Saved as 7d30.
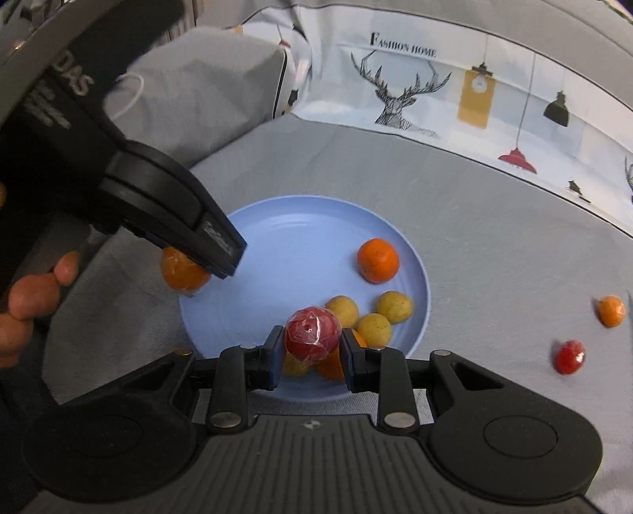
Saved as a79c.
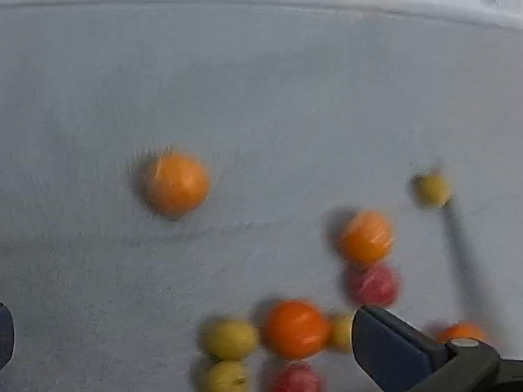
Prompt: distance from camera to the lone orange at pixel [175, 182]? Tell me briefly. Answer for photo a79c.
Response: 31.0 cm.

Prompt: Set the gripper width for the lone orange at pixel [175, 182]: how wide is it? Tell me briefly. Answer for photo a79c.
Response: Probably around 3.9 cm.

